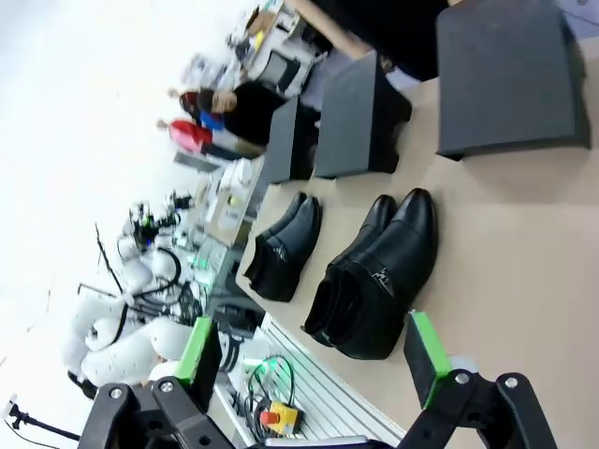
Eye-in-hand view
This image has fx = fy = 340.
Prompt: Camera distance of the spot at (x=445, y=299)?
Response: 422 millimetres

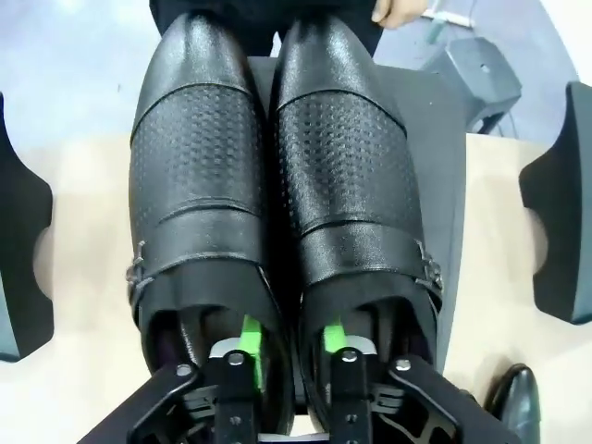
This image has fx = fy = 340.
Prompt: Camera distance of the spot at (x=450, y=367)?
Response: 292 millimetres

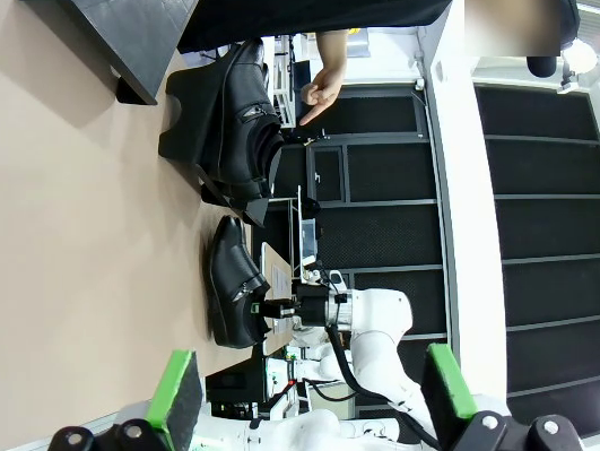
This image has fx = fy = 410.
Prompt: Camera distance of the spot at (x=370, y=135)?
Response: 5062 millimetres

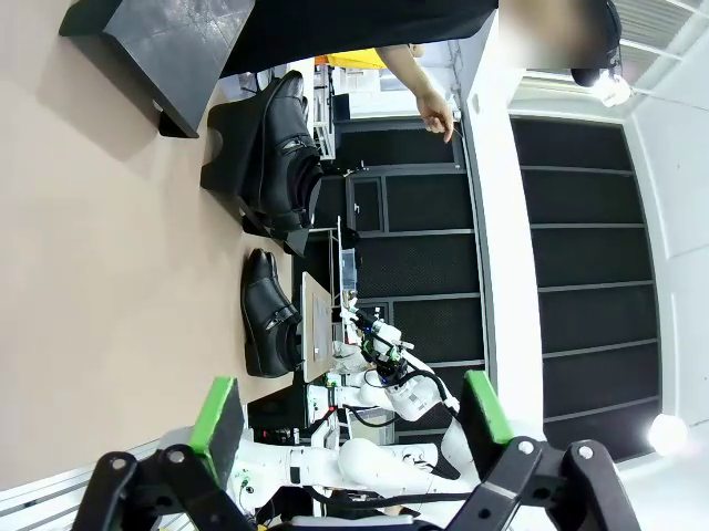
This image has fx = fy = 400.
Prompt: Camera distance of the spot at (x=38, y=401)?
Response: 239 millimetres

